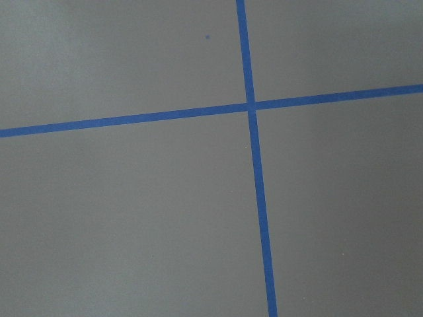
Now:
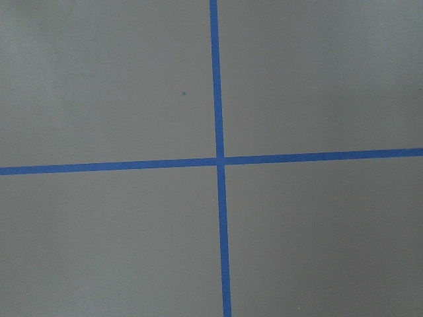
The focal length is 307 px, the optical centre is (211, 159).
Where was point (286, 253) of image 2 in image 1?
[326, 199]
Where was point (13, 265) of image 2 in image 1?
[41, 227]
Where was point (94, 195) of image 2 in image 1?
[120, 150]
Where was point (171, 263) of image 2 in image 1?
[205, 215]
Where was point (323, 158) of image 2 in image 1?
[361, 97]
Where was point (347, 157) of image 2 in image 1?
[387, 94]
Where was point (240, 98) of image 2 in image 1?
[269, 38]
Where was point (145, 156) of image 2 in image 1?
[171, 106]
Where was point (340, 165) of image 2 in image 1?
[380, 102]
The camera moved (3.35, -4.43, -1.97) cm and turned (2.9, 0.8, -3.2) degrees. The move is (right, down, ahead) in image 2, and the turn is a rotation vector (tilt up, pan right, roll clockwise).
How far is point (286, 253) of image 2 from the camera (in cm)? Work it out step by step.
In image 1: (326, 199)
Lens distortion: small
Without the rotation = (326, 199) rotated by (-2.9, -0.8, 3.2) degrees = (319, 221)
Parallax in x = 319 − 286 = 33 px
Pixels from centre = 319 − 211 = 108 px
Depth = (focal length × move right − pixels from centre × move ahead) ÷ parallax = (307 × 3.35 − 108 × (-1.97)) ÷ 33 = (1028.45 − (-212.76)) ÷ 33 = 1241.21 ÷ 33 = 37.6 cm
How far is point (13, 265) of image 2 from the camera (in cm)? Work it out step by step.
In image 1: (41, 227)
Lens distortion: small
Without the rotation = (41, 227) rotated by (-2.9, -0.8, 3.2) degrees = (29, 234)
Parallax in y = 234 − 265 = -31 px
Pixels from centre = 234 − 159 = 75 px
Depth = (focal length × move down − pixels from centre × move ahead) ÷ parallax = (307 × (-4.43) − 75 × (-1.97)) ÷ (-31) = (-1360.01 − (-147.75)) ÷ (-31) = -1212.26 ÷ (-31) = 39.1 cm
